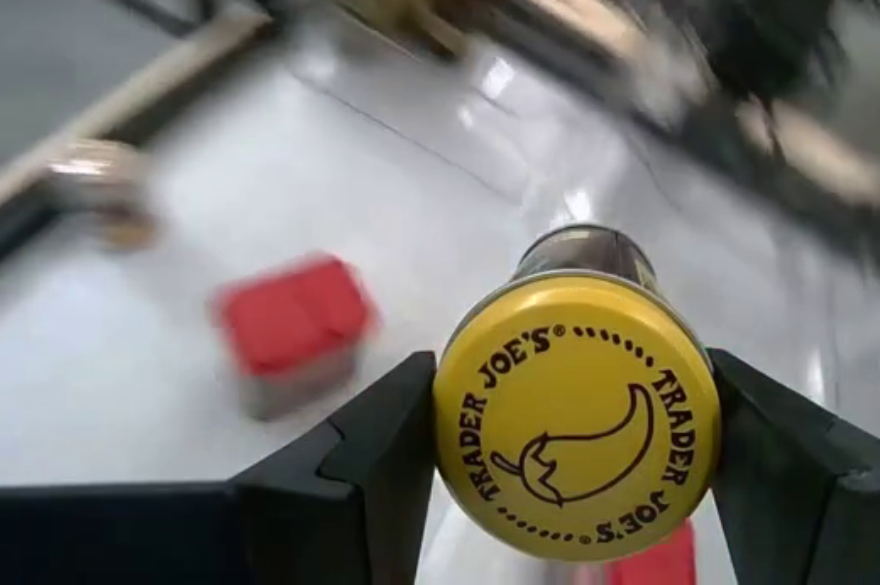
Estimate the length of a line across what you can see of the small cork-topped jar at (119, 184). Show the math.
Actual size ≈ 4.3 cm
Opposite edges: (85, 216), (143, 162)
Size in the image = √((143 - 85)² + (216 - 162)²) = 79 px
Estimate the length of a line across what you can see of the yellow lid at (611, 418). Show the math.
Actual size ≈ 4.4 cm
Opposite edges: (435, 418), (718, 418)
Size in the image = 718 - 435 = 283 px
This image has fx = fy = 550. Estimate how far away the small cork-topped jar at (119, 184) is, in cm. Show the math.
Depth = focal length · actual size / size in the image = 550 · 4.3 / 79 = 29.9 cm
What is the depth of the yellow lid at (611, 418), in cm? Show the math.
Depth = focal length · actual size / size in the image = 550 · 4.4 / 283 = 8.6 cm
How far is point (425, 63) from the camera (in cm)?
49.0
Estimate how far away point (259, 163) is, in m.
0.387
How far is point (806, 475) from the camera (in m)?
0.065
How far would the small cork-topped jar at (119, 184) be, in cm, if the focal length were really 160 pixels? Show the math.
Depth = focal length · actual size / size in the image = 160 · 4.3 / 79 = 8.7 cm
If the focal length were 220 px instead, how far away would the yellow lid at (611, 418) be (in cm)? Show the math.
Depth = focal length · actual size / size in the image = 220 · 4.4 / 283 = 3.4 cm
